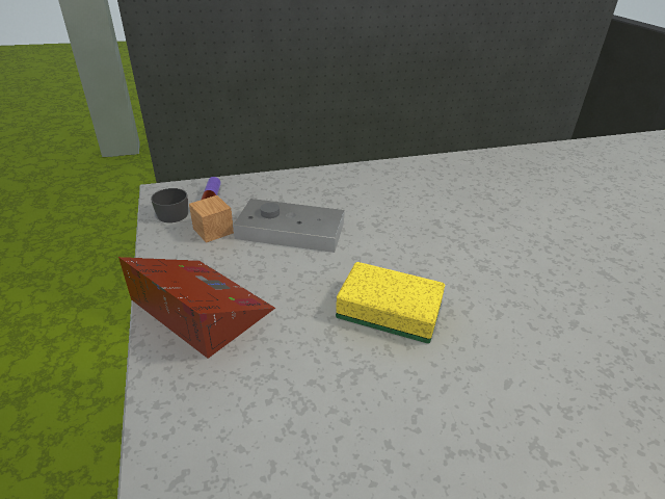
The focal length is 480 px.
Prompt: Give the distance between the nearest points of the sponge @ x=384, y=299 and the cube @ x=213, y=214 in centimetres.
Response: 17.3

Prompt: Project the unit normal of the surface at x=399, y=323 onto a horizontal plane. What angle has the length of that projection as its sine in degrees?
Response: 89

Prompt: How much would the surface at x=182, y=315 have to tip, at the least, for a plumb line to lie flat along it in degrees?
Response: 0

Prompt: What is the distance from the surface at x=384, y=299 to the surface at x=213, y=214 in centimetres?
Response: 23.7

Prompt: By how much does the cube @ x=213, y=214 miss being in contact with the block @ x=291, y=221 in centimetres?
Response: 0.5

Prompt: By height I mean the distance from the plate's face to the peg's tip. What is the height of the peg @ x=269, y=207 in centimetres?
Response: 0.9

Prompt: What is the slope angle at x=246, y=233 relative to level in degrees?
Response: 90

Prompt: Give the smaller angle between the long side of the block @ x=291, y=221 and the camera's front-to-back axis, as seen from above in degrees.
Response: 80

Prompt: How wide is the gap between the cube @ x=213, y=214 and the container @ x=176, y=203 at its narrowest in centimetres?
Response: 2.5

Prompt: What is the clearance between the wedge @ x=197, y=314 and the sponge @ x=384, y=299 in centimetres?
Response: 6.3

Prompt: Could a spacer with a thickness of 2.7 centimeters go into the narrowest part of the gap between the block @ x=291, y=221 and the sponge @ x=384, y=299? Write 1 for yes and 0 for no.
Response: 1

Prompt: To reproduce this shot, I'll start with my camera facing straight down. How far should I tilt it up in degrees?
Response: 54

